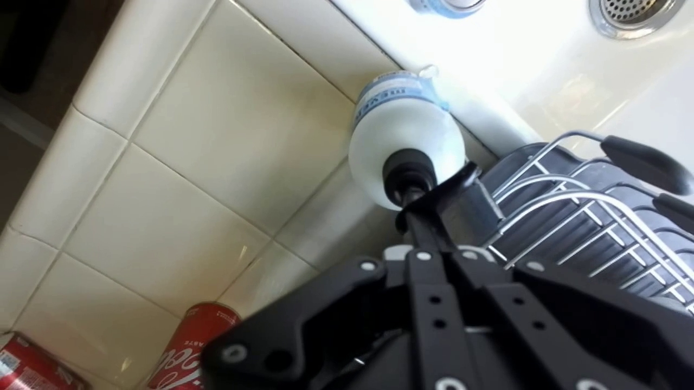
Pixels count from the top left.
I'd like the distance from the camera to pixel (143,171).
approx. 35.7 centimetres

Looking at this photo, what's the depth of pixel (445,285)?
approx. 10.4 centimetres

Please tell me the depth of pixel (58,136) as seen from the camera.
approx. 34.4 centimetres

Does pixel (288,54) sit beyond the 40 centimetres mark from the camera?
no

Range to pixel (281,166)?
approx. 35.3 centimetres

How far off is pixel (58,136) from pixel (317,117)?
approx. 22.6 centimetres

